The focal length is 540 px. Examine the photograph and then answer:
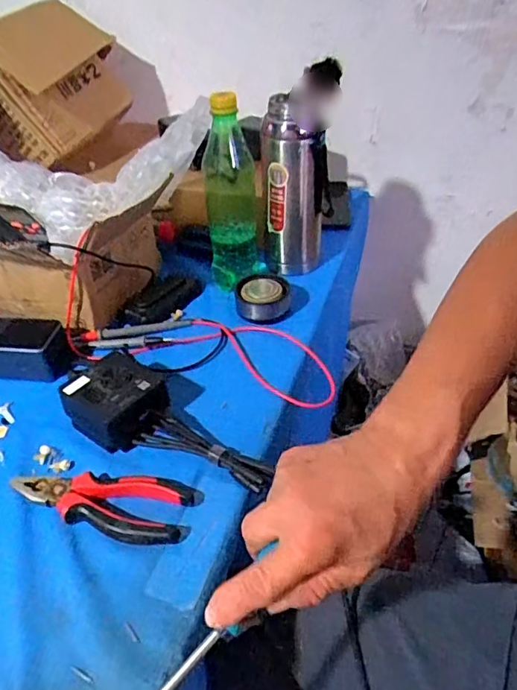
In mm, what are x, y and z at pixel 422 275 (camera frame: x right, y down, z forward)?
(312, -132, 1017)

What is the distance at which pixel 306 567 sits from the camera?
0.29 meters

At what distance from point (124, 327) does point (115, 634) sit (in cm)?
34.4

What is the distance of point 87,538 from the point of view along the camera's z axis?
43.2 centimetres

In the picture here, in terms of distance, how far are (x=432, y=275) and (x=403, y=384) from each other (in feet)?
2.38

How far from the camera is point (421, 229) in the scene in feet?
3.24

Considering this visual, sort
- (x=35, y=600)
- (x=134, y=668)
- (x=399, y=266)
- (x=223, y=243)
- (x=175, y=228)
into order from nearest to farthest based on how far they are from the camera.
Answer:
(x=134, y=668) → (x=35, y=600) → (x=223, y=243) → (x=175, y=228) → (x=399, y=266)

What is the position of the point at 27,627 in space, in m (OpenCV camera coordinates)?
(-0.166, 0.203, 0.385)

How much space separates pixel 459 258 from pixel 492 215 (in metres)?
0.10

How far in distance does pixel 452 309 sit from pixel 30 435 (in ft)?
1.33

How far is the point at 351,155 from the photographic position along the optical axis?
2.955 ft

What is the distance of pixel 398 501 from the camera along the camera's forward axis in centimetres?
30.5

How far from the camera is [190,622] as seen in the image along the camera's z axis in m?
0.38

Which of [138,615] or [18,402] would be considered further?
[18,402]

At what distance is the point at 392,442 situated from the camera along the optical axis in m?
0.33

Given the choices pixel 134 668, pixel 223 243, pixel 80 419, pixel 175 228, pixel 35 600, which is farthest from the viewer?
pixel 175 228

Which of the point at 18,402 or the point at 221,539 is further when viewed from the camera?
the point at 18,402

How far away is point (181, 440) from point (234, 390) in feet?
0.28

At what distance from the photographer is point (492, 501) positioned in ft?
2.93

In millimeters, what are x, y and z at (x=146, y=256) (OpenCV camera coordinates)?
(-144, -113, 688)

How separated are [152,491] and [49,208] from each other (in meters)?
0.43

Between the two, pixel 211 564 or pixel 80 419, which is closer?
pixel 211 564

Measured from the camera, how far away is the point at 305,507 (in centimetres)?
29.9
